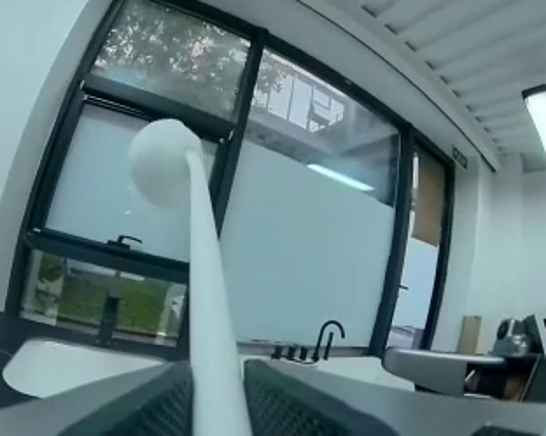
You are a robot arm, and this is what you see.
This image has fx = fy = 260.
When the spot at pixel (63,270) and the spot at pixel (273,316) are compared by distance to the camera, the closer is the spot at pixel (63,270).
The spot at pixel (312,4) is at a depth of eight feet.
The Euclidean distance from the spot at pixel (140,254) to the spot at pixel (466,156) measures nineteen feet.
The spot at pixel (427,20) has a depth from the camera of nine feet.
Measured point to point, the spot at pixel (427,20) and the spot at pixel (357,121) are five feet apart.
The spot at pixel (140,254) appears at a camera distance of seven feet.
